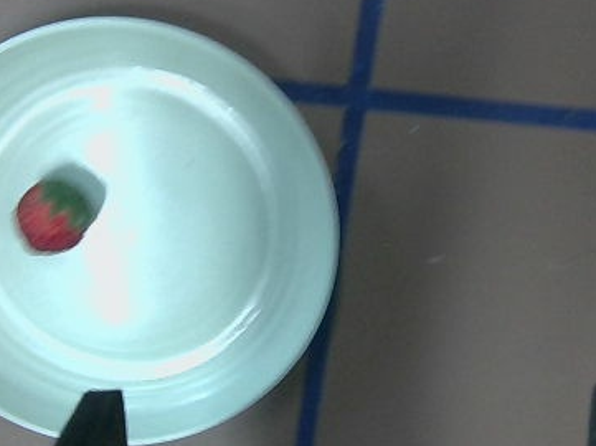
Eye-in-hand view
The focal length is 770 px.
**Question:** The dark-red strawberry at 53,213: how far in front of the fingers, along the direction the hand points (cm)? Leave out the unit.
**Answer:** 17.2

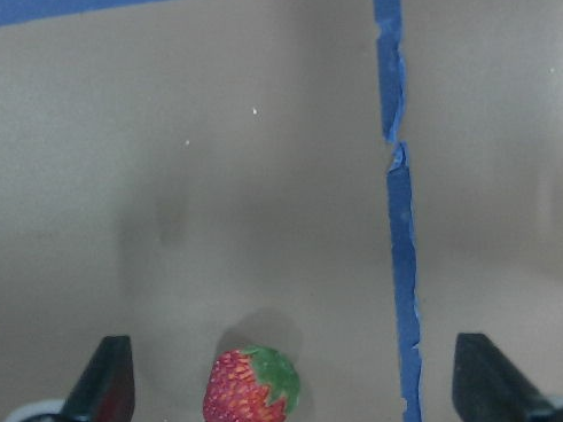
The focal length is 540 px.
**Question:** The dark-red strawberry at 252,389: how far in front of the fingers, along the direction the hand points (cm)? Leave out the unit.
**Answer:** 2.0

